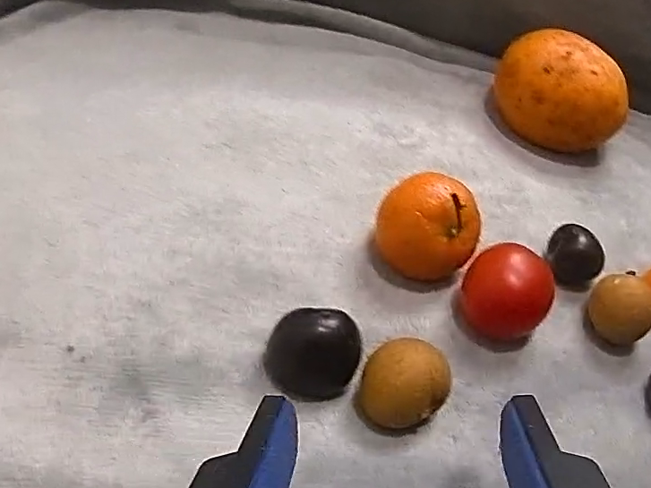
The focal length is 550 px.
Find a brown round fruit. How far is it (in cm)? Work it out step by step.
Position in the image: (404, 382)
Edges: (389, 432), (419, 339)
Size in pixels = sqrt((419 - 389)^2 + (432 - 339)^2) = 98 px
Real size ≈ 2.7 cm
Depth = focal length * real size / size in pixels = 550 * 2.7 / 98 = 15.2 cm
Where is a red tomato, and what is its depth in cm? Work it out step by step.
Position in the image: (507, 291)
Edges: (465, 268), (542, 322)
Size in pixels = sqrt((542 - 465)^2 + (322 - 268)^2) = 94 px
Real size ≈ 3.1 cm
Depth = focal length * real size / size in pixels = 550 * 3.1 / 94 = 18.1 cm
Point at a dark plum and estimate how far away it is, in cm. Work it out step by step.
Position in the image: (314, 352)
Edges: (262, 355), (363, 355)
Size in pixels = 363 - 262 = 101 px
Real size ≈ 2.8 cm
Depth = focal length * real size / size in pixels = 550 * 2.8 / 101 = 15.2 cm
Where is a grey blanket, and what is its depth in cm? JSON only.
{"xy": [53, 246], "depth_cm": 15.5}
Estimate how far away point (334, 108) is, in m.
0.25
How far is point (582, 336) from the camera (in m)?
0.20
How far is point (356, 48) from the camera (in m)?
0.29
